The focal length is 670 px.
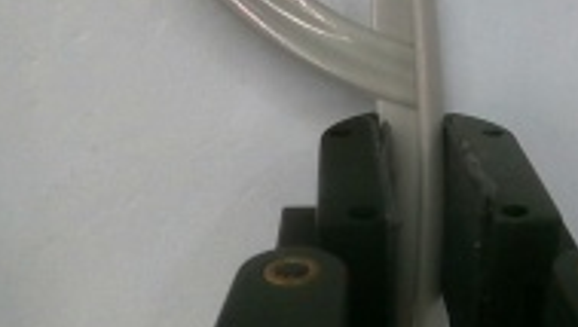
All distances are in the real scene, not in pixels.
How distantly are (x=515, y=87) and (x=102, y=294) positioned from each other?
7.7 centimetres

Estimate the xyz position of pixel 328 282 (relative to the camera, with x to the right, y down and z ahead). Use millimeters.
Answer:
(5, 14, 75)

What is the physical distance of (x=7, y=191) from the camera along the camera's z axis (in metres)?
0.12

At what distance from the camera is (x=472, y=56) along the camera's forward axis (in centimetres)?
11.2

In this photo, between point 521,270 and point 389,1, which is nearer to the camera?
point 521,270

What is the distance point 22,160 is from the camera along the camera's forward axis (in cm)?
11.8

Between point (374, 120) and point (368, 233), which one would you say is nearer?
point (368, 233)

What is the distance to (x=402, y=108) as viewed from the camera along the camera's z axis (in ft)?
0.34

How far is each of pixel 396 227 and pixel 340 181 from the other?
0.033ft

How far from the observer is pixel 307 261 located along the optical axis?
0.08m

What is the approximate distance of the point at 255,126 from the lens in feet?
0.38

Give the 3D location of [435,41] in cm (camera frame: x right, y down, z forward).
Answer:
(2.4, -2.0, 11.0)

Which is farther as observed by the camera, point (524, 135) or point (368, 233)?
point (524, 135)

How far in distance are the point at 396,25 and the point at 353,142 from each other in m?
0.03

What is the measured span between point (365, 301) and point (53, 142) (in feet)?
0.21

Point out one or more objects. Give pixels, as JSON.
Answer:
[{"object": "thin hanger bar", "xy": [408, 53]}]

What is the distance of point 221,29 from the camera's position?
118 mm

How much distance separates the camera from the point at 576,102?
0.11 metres
